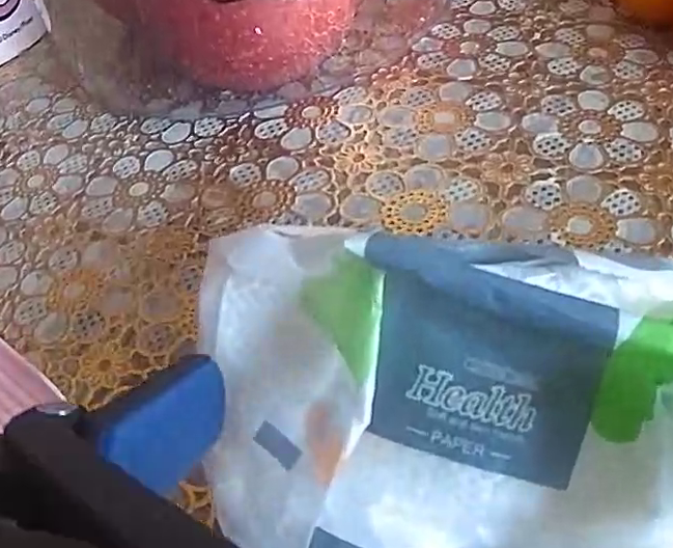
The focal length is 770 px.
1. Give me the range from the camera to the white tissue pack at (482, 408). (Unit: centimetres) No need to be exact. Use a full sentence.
The z-distance from the camera to the white tissue pack at (482, 408) is 14 cm.
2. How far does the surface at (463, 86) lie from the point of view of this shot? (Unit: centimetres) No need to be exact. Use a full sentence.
Looking through the camera, the surface at (463, 86) is about 26 cm away.
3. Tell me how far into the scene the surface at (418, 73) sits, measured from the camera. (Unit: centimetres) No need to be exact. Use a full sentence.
The surface at (418, 73) lies at roughly 27 cm from the camera.
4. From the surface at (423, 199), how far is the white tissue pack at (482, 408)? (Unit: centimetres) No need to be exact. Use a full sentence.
Measured in 3D, the distance from the surface at (423, 199) to the white tissue pack at (482, 408) is 10 cm.
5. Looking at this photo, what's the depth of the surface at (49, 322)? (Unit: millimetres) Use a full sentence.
The z-distance from the camera to the surface at (49, 322) is 223 mm.
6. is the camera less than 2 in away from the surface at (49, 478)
No.
